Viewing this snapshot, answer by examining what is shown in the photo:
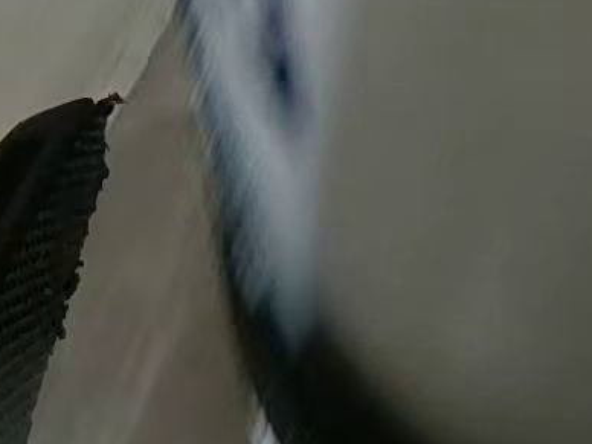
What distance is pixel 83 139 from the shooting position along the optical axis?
10.9 centimetres

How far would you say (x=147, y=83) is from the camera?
28.7cm

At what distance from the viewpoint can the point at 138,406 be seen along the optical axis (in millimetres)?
240

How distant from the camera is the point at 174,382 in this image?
0.242 m

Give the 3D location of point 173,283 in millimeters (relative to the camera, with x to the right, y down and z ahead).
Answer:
(-31, 15, 253)

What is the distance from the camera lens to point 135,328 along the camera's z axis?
0.814ft

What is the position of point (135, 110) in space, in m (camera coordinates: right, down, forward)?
(-0.046, -0.032, 0.282)

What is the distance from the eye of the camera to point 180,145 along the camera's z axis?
27.6 cm

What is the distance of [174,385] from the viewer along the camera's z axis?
242 mm

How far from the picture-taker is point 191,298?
0.824ft

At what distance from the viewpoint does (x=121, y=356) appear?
0.245 meters
